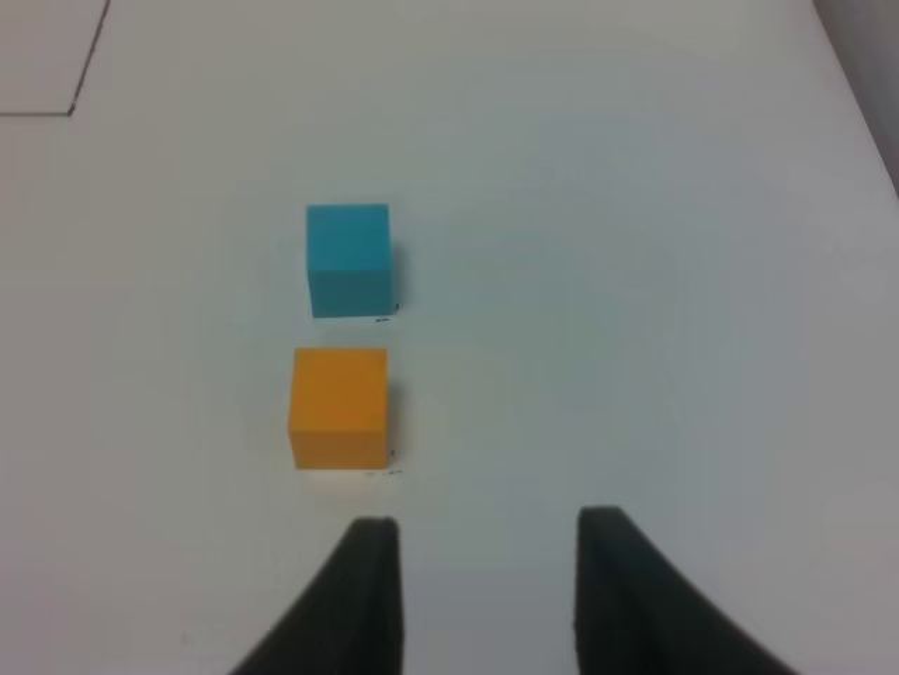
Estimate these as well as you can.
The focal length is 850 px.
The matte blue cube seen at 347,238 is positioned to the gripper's left.
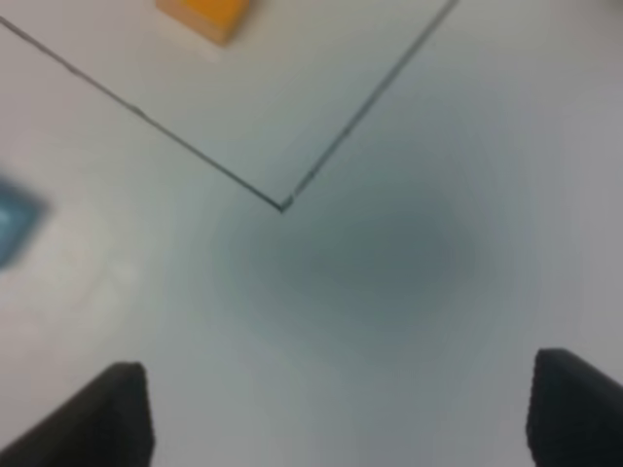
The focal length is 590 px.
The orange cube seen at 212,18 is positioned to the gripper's left.
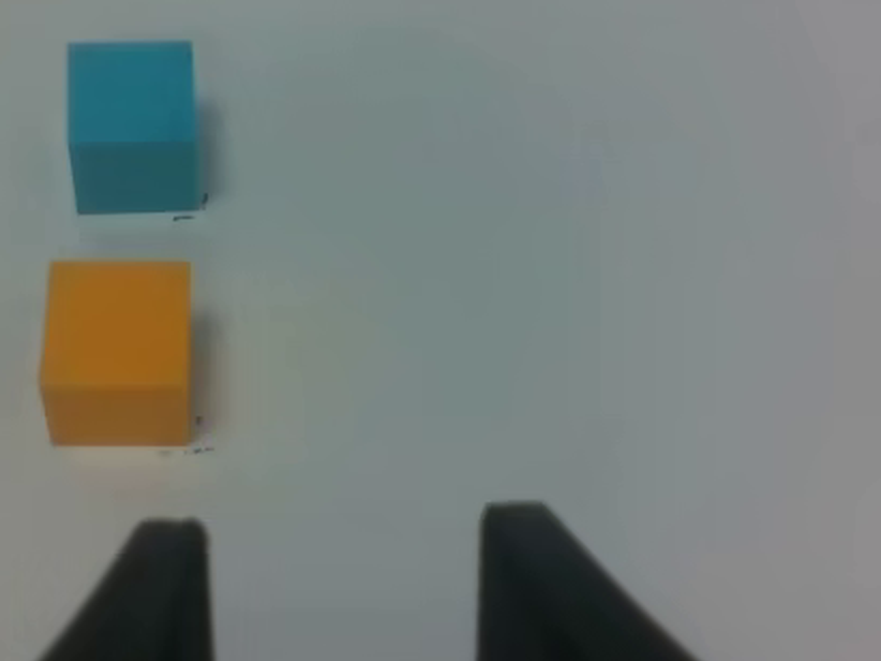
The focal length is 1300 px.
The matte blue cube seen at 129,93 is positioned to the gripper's left.
